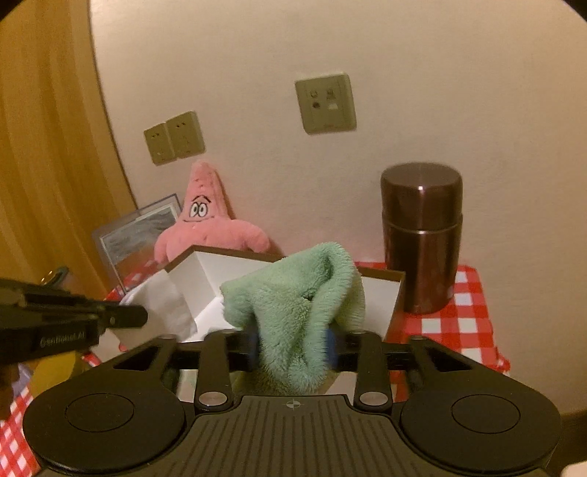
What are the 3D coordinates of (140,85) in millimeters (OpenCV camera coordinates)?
(-338, -380, 467)

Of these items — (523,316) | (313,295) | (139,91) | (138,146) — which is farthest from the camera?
(138,146)

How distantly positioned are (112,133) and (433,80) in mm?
734

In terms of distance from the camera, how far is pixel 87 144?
19.85 inches

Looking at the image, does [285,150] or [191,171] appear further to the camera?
[191,171]

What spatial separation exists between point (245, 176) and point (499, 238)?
1.586 ft

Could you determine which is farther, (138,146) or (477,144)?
(138,146)

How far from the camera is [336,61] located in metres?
0.337

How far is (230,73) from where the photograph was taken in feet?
1.313

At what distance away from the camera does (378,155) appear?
397 mm

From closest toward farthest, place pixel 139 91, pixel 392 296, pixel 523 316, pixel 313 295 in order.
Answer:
pixel 313 295 < pixel 392 296 < pixel 523 316 < pixel 139 91

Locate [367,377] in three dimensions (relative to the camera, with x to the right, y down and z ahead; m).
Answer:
(0.020, 0.033, 0.066)

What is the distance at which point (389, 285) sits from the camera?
29.7 centimetres

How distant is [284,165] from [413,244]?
261 mm

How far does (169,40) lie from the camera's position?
1.273ft

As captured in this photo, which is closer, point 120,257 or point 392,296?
point 392,296

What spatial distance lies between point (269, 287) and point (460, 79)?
398 millimetres

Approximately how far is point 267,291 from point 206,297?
1.296 feet

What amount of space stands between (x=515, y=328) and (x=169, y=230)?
2.574ft

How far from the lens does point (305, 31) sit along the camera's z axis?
32.2cm

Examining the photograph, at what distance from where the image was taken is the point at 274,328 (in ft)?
0.361

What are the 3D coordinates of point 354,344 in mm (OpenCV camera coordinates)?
(23, 33, 94)

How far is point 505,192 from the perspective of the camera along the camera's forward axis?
13.25 inches
